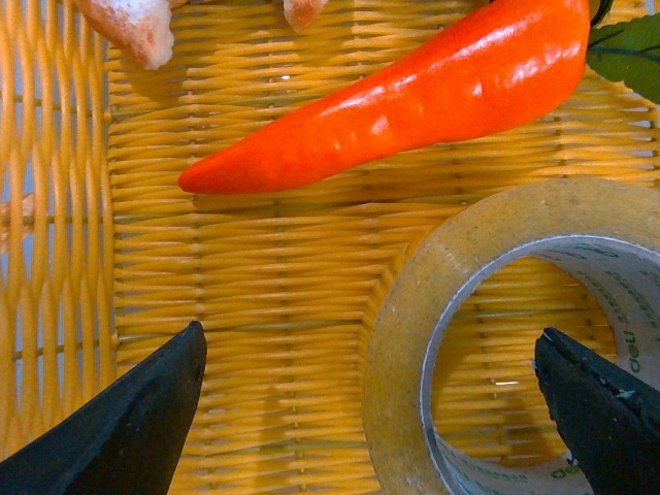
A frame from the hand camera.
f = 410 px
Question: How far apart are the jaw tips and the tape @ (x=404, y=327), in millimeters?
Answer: 10 millimeters

